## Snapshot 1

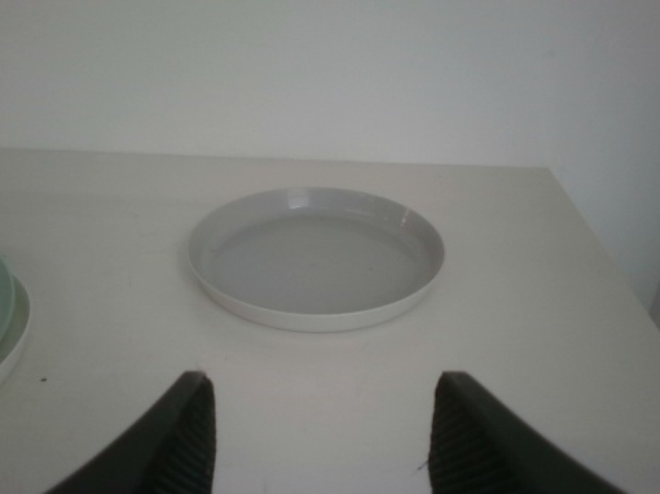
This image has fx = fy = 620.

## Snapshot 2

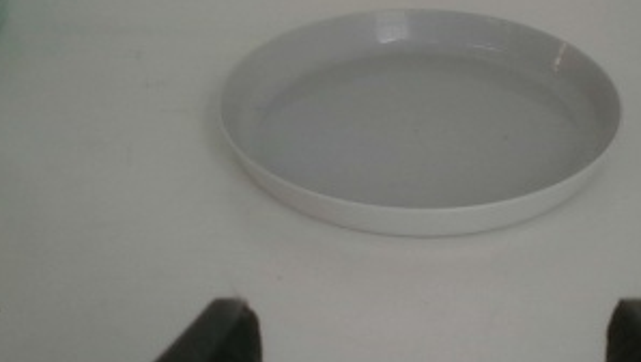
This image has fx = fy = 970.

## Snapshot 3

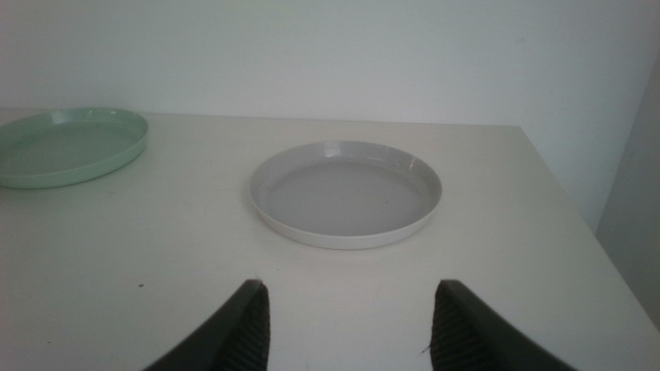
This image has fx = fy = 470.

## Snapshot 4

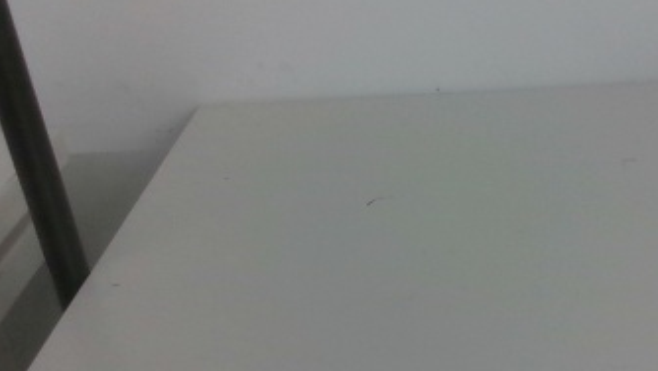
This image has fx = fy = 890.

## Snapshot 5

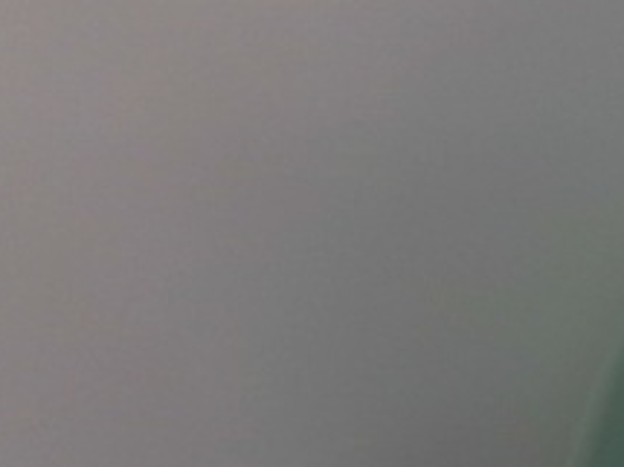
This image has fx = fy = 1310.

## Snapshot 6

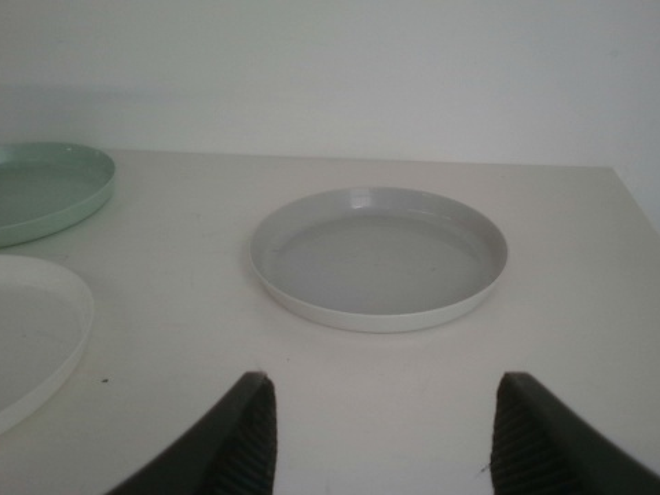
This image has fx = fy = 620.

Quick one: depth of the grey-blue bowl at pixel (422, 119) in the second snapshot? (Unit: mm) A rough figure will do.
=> 466 millimeters
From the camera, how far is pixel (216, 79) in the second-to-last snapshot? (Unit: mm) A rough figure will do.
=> 152 millimeters
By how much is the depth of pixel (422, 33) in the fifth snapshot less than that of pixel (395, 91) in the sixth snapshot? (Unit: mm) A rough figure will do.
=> 455 millimeters
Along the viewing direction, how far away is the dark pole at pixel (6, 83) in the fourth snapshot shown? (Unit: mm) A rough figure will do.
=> 415 millimeters
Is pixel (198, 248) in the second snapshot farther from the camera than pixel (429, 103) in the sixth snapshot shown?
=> No
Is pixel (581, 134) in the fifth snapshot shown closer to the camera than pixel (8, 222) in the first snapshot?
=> Yes
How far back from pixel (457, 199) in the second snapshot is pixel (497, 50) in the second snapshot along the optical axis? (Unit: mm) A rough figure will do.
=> 103 millimeters
